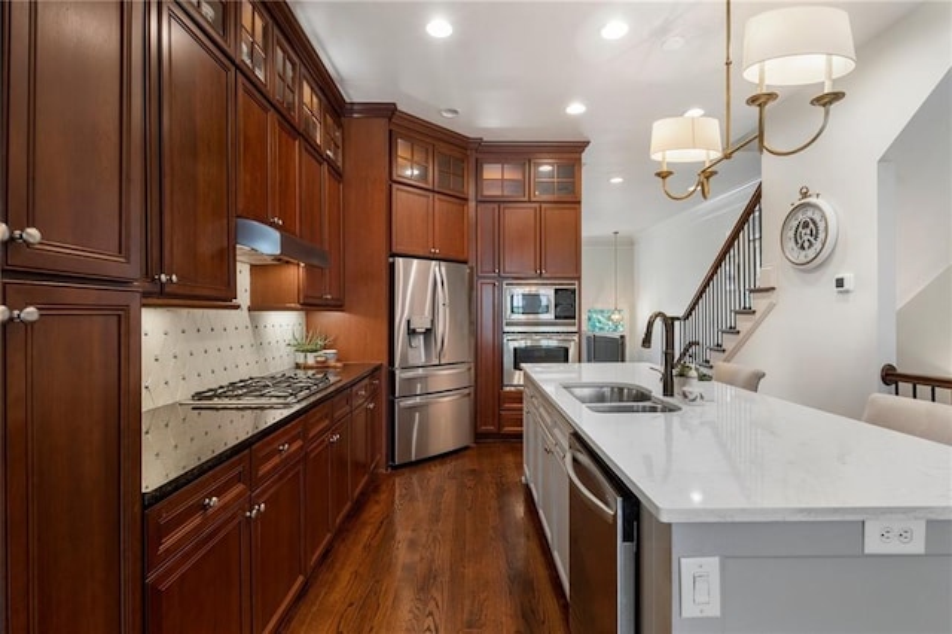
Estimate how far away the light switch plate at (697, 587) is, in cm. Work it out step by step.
Endpoints: (700, 556), (700, 618)
True size ~ 13.0 cm
Size in pixels = 618 - 556 = 62 px
Focal length ~ 470 px
Depth = focal length * true size / size in pixels = 470 * 13.0 / 62 = 98.5 cm
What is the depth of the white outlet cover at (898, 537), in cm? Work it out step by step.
Endpoints: (863, 537), (925, 537)
True size ~ 13.3 cm
Size in pixels = 925 - 863 = 62 px
Depth = focal length * true size / size in pixels = 470 * 13.3 / 62 = 100.8 cm
